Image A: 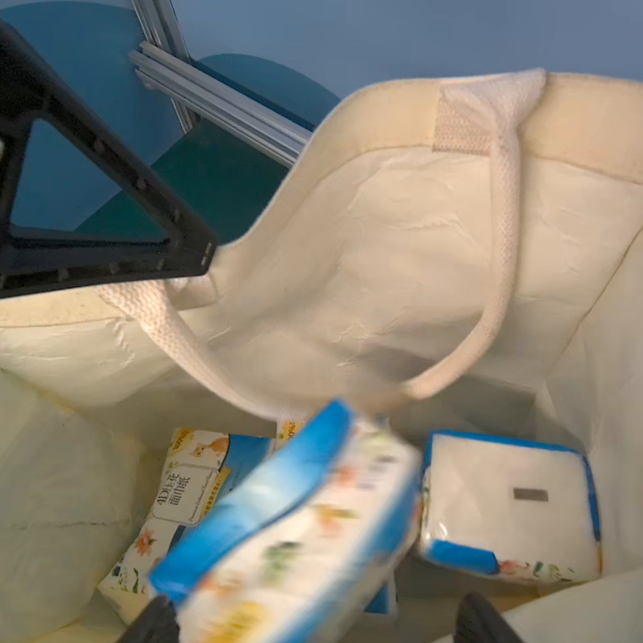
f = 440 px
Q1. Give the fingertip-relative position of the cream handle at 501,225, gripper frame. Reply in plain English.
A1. Should be 8.6 cm to the right, 5.8 cm up and 14.3 cm forward.

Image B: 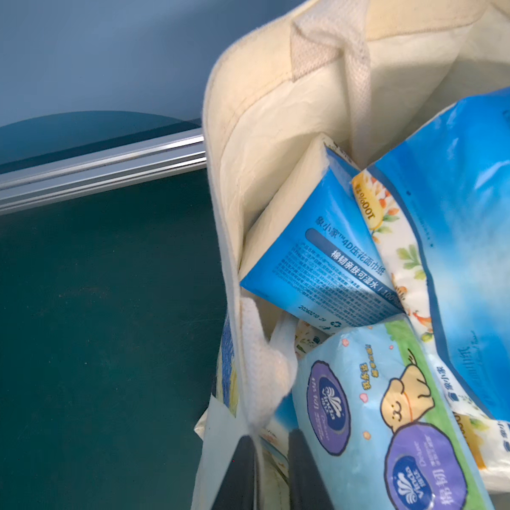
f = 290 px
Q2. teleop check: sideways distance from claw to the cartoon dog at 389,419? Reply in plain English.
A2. 5.3 cm to the right to line up with the cartoon dog at 389,419.

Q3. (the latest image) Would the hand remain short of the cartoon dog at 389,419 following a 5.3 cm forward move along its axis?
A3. No

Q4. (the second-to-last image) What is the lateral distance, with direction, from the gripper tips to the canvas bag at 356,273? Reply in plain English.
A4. I'd say 2.8 cm to the right.

